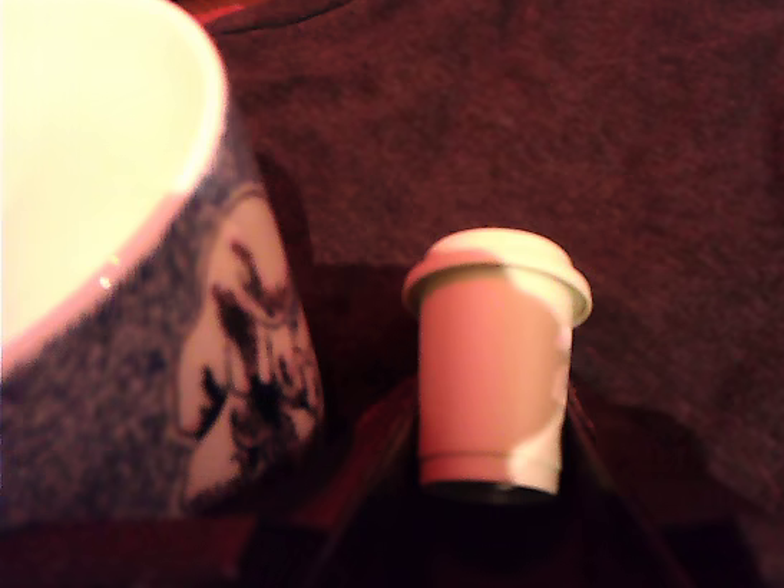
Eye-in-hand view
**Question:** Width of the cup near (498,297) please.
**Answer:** Roughly 1.0 inches

